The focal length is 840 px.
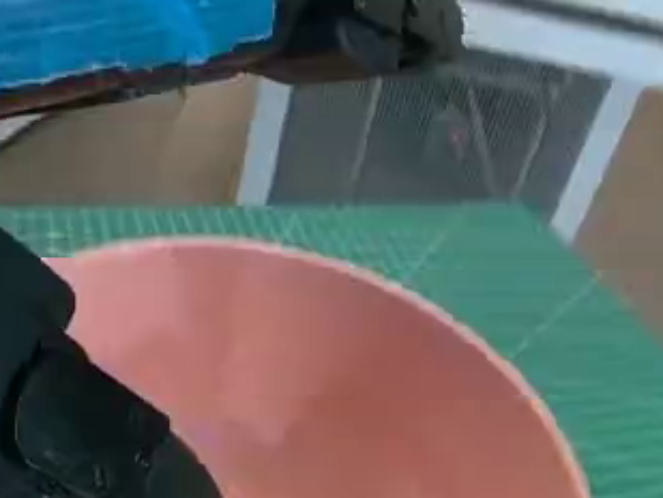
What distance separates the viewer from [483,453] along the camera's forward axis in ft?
0.949

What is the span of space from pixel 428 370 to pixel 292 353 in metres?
0.053

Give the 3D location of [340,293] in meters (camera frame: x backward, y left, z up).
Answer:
(-0.320, -0.003, -0.016)

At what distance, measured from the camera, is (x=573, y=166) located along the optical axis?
1.299 m

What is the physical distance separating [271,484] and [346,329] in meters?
0.064

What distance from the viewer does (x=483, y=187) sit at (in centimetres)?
133.6

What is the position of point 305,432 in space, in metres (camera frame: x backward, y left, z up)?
(-0.326, 0.010, -0.069)

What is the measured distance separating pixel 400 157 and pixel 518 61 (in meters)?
0.232

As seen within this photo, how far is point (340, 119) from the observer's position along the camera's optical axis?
4.126 feet

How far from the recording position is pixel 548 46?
108.7 cm

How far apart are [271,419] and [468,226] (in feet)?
0.818

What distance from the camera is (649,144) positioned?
2526mm

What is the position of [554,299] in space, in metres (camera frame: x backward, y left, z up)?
(-0.493, -0.127, -0.028)

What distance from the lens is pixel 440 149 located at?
4.233ft

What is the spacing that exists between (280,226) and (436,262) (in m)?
0.093

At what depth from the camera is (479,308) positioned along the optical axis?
0.469 meters

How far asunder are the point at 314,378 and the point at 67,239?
18.0 cm

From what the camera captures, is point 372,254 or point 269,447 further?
point 372,254

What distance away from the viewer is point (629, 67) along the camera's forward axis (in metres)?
1.102
